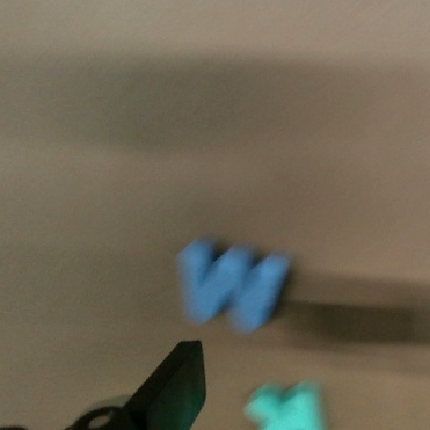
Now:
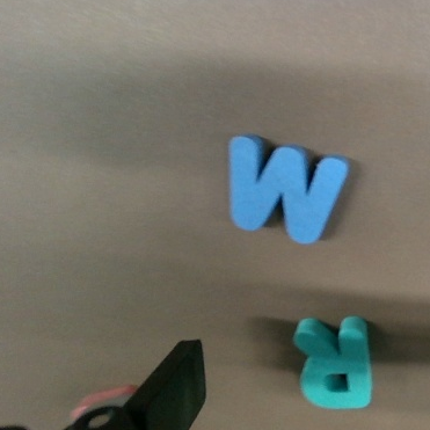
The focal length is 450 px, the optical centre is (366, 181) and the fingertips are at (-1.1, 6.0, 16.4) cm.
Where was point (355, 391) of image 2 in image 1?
out of view
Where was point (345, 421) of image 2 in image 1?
out of view
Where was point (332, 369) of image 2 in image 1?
out of view
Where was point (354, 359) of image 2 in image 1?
[305, 419]
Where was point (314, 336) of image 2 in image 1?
[267, 404]
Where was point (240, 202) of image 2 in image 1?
[190, 301]
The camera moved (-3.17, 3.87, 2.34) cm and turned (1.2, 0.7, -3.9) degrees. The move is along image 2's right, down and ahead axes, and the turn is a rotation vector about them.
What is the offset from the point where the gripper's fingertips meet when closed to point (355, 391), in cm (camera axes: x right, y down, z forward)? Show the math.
Same point in image 1: out of view, so can't triangulate
Depth ≈ 16.5 cm
Right of the camera = (x − centre x) × depth / focal length = (355 − 366) × 16.5 / 450 = -0.4 cm
Down from the camera = (y − centre y) × depth / focal length = (391 − 181) × 16.5 / 450 = 7.7 cm
Offset = (right, down, depth) − fingertips = (-0.4, 7.7, 16.5) − (-1.1, 6.0, 16.4) = (0.7, 1.7, 0.1) cm
Between the fingers? maybe
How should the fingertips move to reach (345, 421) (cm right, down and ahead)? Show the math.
Same point in image 1: out of view, so can't triangulate
Depth ≈ 17.8 cm
Right of the camera = (x − centre x) × depth / focal length = (345 − 366) × 17.8 / 450 = -0.8 cm
Down from the camera = (y − centre y) × depth / focal length = (421 − 181) × 17.8 / 450 = 9.5 cm
Offset = (right, down, depth) − fingertips = (-0.8, 9.5, 17.8) − (-1.1, 6.0, 16.4) = (0.3, 3.5, 1.4) cm
Between the fingers? no
